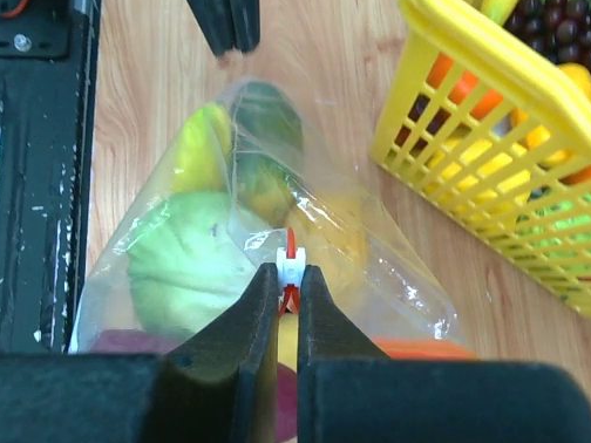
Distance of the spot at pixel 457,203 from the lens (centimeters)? The distance between the lens and the spot at pixel 457,203 is 37.1 cm.
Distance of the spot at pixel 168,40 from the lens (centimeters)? The distance between the lens and the spot at pixel 168,40 is 43.6 cm.
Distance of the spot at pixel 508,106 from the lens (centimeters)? The distance between the lens and the spot at pixel 508,106 is 22.3 cm.
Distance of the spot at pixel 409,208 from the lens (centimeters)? The distance between the lens and the spot at pixel 409,208 is 42.3 cm.
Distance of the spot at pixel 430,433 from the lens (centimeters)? The distance between the lens and the spot at pixel 430,433 is 3.0 cm.
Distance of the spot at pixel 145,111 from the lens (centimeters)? The distance between the lens and the spot at pixel 145,111 is 41.8 cm.
